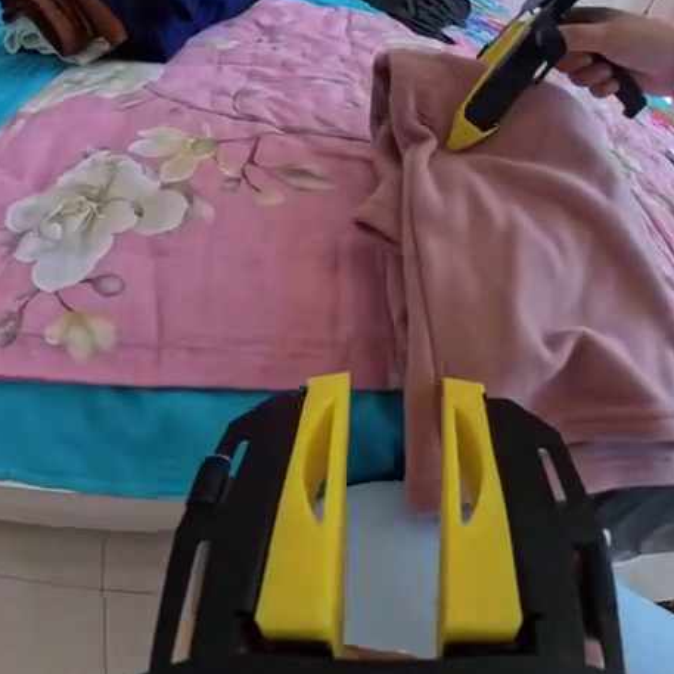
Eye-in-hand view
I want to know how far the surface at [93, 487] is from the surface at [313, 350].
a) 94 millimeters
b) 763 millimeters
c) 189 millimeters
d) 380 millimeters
c)
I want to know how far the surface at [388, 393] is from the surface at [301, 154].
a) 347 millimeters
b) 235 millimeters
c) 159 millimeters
b)
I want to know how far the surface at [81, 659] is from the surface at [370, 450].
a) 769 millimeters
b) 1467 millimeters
a)
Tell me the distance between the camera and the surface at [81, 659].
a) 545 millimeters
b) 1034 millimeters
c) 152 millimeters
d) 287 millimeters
a)
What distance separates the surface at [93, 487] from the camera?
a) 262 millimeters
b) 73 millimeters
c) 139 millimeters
a)
